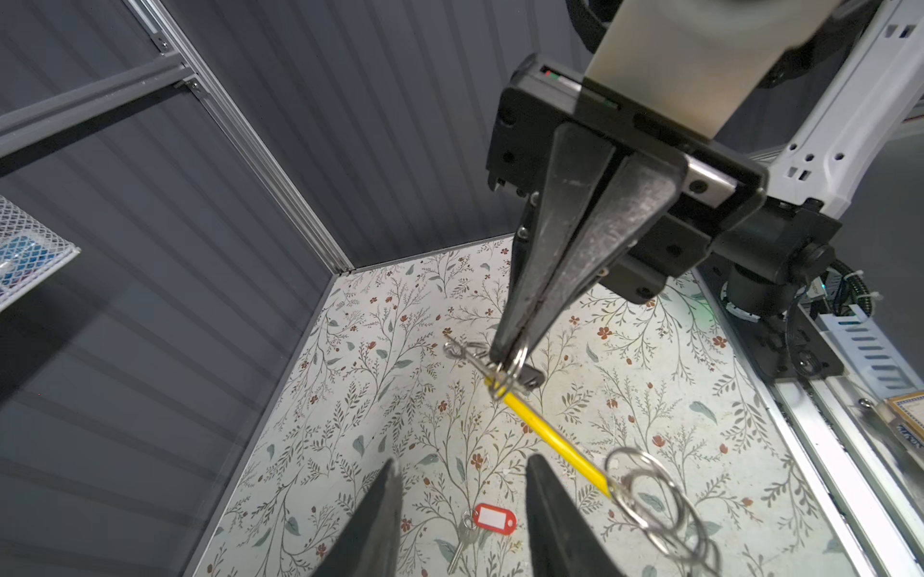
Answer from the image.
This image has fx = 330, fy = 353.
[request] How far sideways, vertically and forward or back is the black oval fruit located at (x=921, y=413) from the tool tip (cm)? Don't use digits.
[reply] not found
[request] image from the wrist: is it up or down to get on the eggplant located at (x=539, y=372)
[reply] no eggplant in this image
